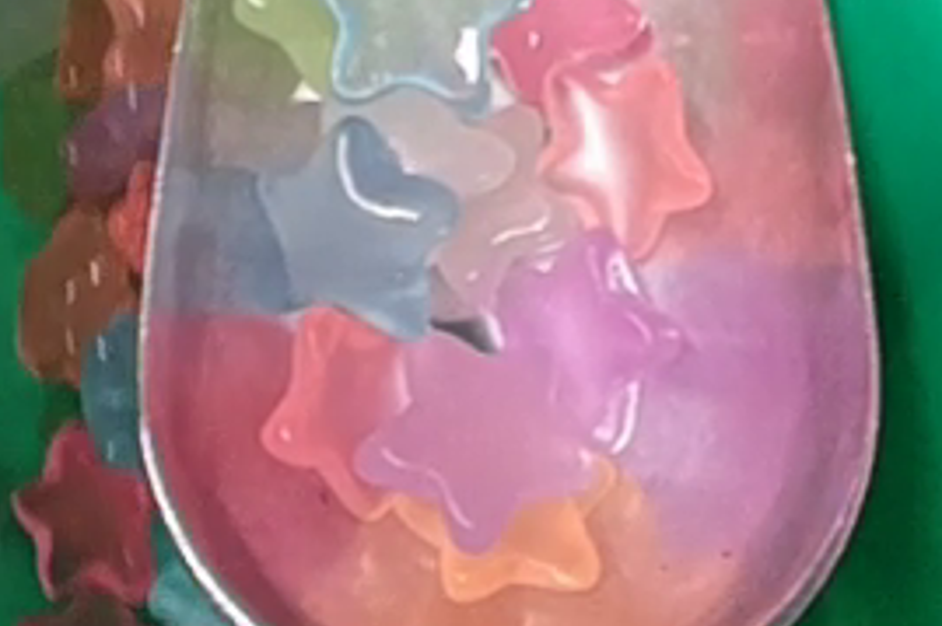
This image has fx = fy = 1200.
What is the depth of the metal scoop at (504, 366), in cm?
10.0
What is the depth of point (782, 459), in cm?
9.4
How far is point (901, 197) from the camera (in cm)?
10.5
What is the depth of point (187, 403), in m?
0.096
